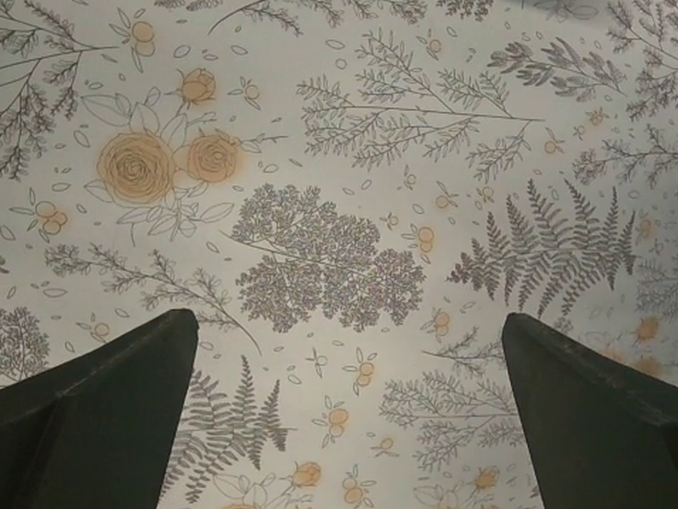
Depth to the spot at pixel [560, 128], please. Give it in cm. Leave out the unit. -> 37.6
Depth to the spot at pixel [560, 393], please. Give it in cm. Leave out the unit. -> 10.8
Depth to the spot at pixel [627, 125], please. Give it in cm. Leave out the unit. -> 39.1
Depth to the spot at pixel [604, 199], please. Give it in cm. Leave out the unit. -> 39.7
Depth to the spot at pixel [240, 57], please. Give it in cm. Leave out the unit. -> 31.1
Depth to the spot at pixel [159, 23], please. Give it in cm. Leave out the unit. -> 29.6
